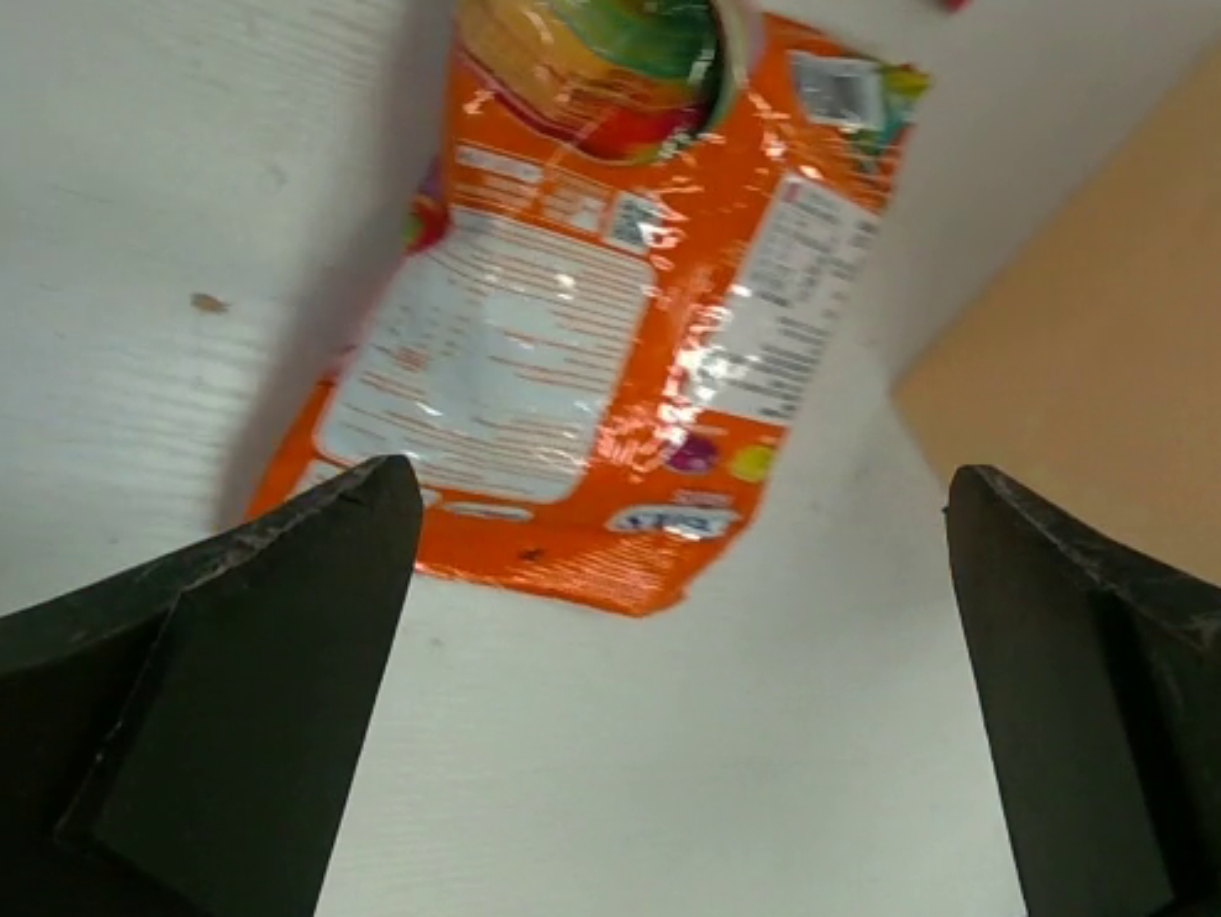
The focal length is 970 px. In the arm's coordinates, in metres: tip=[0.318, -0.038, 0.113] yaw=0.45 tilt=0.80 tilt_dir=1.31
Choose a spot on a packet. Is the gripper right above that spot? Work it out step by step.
Packet: at (658, 191)
Spot straight below the gripper: (516, 377)
Offset right in the picture ~ 0.034 m
Offset up in the picture ~ 0.036 m
Picture right, in the arm's axes = (cos(yaw), sin(yaw)) = (cos(0.45), sin(0.45)) = (0.900, 0.435)
Picture up, in the arm's axes = (-sin(yaw), cos(yaw)) = (-0.435, 0.900)
Move = offset right * picture right + offset up * picture up = 0.034 * (0.900, 0.435) + 0.036 * (-0.435, 0.900) = (0.015, 0.047) m
Goal = tip + move = (0.318, -0.038) + (0.015, 0.047) = (0.333, 0.009) m
Length of the move = sqrt(0.015**2 + 0.047**2) = 0.049 m
Lined up (within 0.02 m)? 0.049 >= 0.02, so no
